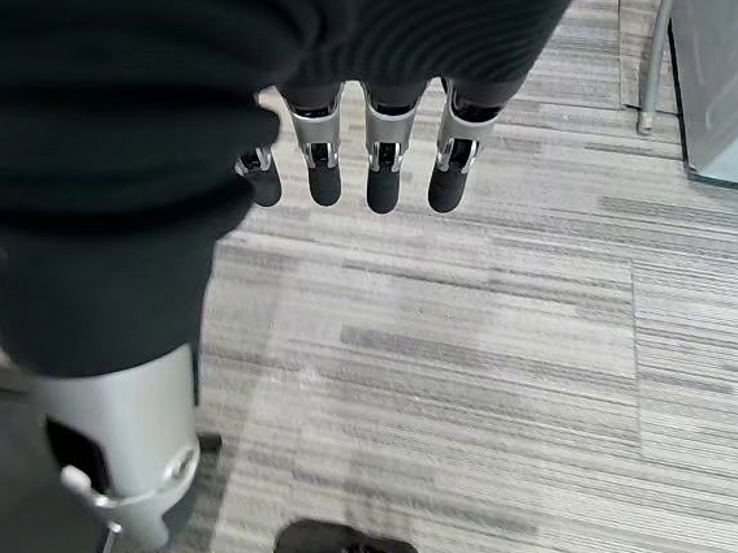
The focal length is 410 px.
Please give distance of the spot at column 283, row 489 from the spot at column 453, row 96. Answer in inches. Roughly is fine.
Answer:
Around 23 inches, point to point.
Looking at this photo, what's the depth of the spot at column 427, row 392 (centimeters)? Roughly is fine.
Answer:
It's 59 centimeters away.
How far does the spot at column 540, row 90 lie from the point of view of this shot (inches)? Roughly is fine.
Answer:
Somewhere near 32 inches.
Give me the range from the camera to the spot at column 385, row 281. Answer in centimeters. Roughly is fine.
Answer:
Roughly 67 centimeters from the viewpoint.
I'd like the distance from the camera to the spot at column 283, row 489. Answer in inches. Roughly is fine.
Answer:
Around 22 inches.
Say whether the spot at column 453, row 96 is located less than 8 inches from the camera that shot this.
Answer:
Yes.
